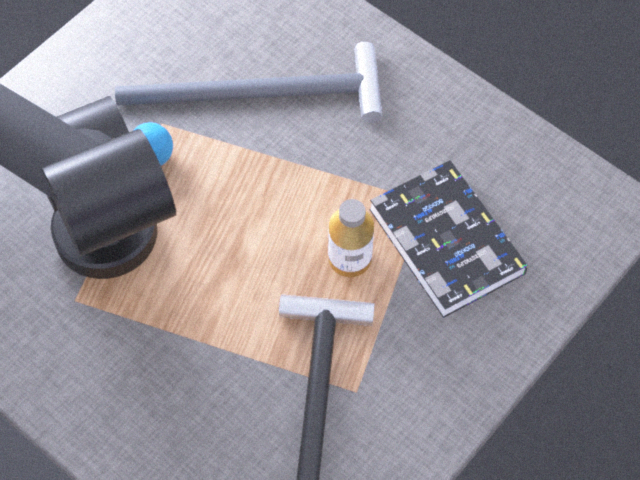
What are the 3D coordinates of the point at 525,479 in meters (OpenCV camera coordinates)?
(0.370, 0.431, 2.267)

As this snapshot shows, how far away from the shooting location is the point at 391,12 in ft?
9.121

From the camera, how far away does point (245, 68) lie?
1665mm

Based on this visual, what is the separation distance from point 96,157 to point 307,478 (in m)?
0.422

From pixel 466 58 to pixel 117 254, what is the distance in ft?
4.626

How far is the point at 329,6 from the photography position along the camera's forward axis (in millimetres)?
1715

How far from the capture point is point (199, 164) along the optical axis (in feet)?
5.224

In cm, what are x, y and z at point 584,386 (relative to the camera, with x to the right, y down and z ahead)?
(49.4, 27.4, 235.4)

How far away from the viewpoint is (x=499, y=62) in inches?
106.87

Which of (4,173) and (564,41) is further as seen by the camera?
(564,41)

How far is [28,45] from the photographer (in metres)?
2.735

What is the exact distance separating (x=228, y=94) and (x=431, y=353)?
43.3 centimetres

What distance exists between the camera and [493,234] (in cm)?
151.7

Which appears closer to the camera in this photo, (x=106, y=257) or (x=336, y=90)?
(x=106, y=257)

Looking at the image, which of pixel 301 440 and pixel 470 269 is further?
pixel 470 269

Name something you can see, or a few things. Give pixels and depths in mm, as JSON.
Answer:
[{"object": "bottle", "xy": [350, 239], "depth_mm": 1441}]

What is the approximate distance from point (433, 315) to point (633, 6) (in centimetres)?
153.8

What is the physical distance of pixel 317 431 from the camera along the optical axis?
1395 millimetres
